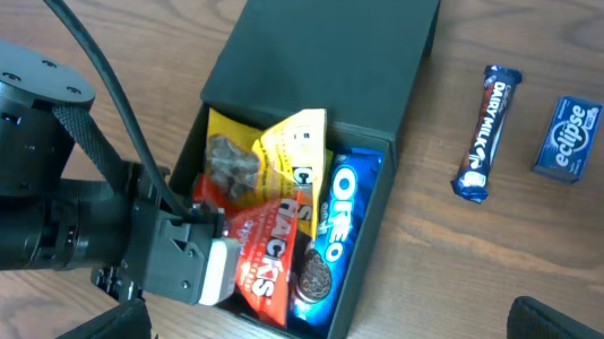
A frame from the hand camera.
### Toward the lid: must the blue Eclipse box at x=564, y=153 shift left or right in the frame?
Left

### Ignoring horizontal offset, is the blue Eclipse box at x=564, y=153 down or up from the lid in the frame?
Down

